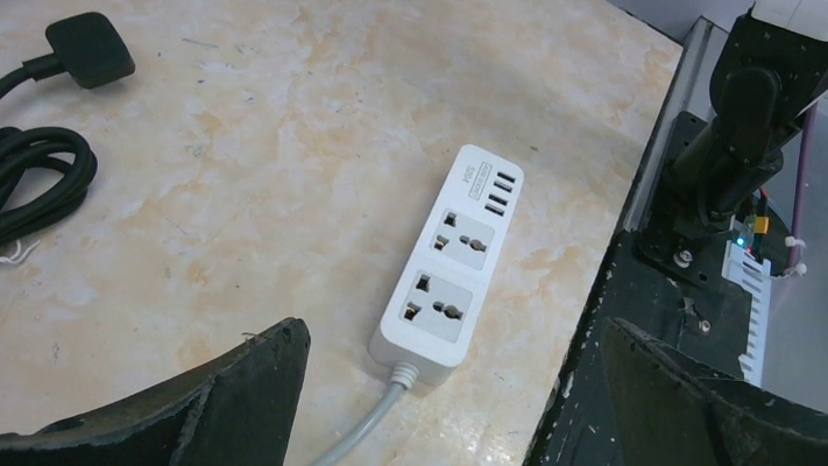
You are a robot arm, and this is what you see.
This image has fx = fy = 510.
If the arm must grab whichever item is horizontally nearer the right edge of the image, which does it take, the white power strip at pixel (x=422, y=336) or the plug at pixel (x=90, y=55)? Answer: the white power strip
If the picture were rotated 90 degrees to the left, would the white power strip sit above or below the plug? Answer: above
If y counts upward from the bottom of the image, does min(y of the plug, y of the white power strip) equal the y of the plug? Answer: no
